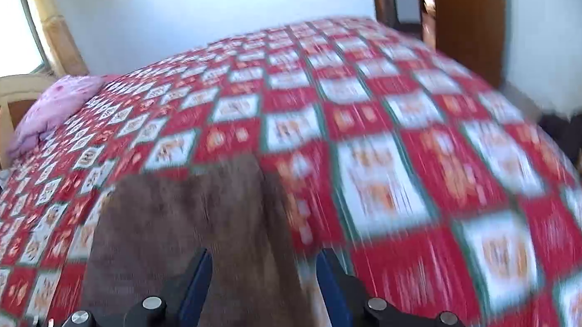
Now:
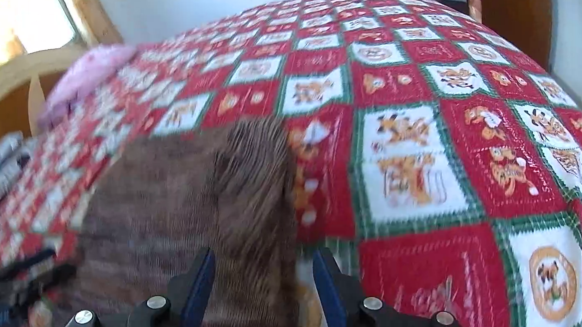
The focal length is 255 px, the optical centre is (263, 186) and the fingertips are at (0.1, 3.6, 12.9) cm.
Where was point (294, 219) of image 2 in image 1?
[290, 234]
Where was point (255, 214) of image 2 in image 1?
[252, 232]
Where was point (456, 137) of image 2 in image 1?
[416, 162]
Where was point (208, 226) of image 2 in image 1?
[213, 246]
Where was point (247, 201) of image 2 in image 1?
[244, 223]
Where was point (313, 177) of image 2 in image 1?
[303, 201]
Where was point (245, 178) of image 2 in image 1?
[241, 206]
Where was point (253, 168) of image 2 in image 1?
[248, 197]
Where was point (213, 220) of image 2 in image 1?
[214, 241]
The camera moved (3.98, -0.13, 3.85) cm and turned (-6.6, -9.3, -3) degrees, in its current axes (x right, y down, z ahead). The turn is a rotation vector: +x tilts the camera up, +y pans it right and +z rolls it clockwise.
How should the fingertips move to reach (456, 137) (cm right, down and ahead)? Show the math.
Same point in image 1: (416, 162)
Lens distortion: too large to triangulate
Estimated depth ≈ 17.7 cm
Right of the camera ≈ 17.3 cm
Down from the camera ≈ -4.4 cm
From the fingertips = (right, down, depth) − fingertips = (17.3, -4.4, 17.7) − (0.1, 3.6, 12.9) = (17.2, -8.0, 4.8) cm
If I closed now, would that point be between the fingertips? no
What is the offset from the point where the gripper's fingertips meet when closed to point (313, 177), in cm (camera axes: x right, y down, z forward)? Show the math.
Same point in image 1: (303, 201)
Lens distortion: small
Without the rotation = (303, 201) rotated by (6.6, 9.3, 3) degrees = (347, 175)
Disparity in x = 347 − 313 = 34 px
Pixels from centre = 347 − 263 = 84 px
Depth = (focal length × move right − pixels from centre × move ahead) ÷ disparity = (255 × 3.98 − 84 × 3.85) ÷ 34 = (1014.9 − 323.4) ÷ 34 = 691.5 ÷ 34 = 20.3 cm
Right of the camera = (x − centre x) × depth ÷ focal length = (313 − 263) × 20.3 ÷ 255 = 4.0 cm
Down from the camera = (y − centre y) × depth ÷ focal length = (177 − 186) × 20.3 ÷ 255 = -0.7 cm
From the fingertips = (right, down, depth) − fingertips = (4.0, -0.7, 20.3) − (0.1, 3.6, 12.9) = (3.9, -4.3, 7.4) cm
If I closed now, would that point be between the fingertips? no
